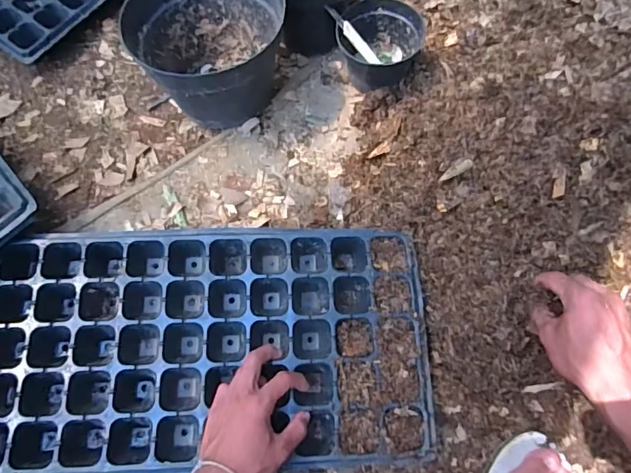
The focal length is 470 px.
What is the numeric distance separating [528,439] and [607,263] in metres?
0.23

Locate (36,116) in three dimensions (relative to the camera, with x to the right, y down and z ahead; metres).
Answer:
(-0.446, -0.193, 0.742)

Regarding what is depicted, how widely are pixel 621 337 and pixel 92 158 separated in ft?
2.31

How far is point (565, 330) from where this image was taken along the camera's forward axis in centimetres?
46.1

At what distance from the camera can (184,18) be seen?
27.81 inches

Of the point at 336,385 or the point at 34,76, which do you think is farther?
the point at 34,76

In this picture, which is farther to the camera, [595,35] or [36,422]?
[595,35]

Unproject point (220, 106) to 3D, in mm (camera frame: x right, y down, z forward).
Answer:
(-135, -186, 662)

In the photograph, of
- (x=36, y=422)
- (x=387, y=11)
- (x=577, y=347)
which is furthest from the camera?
(x=387, y=11)

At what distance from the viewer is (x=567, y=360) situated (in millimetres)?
459

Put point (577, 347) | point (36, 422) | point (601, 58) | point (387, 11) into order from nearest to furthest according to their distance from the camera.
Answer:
point (577, 347) < point (36, 422) < point (601, 58) < point (387, 11)

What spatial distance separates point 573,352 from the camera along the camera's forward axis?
1.486 feet

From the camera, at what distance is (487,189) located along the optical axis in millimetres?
618

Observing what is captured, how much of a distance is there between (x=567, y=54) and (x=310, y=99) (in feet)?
1.21

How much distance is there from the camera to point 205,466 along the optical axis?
0.49 meters

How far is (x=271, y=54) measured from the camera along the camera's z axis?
0.63 meters

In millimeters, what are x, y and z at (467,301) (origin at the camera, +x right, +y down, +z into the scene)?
(191, 80, 607)

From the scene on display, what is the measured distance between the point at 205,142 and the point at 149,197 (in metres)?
0.12

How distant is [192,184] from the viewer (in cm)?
69.5

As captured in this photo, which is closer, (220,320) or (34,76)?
(220,320)

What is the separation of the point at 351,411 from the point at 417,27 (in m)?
0.55

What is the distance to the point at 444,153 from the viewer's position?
63.2 centimetres

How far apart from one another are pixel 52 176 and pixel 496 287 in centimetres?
64.0
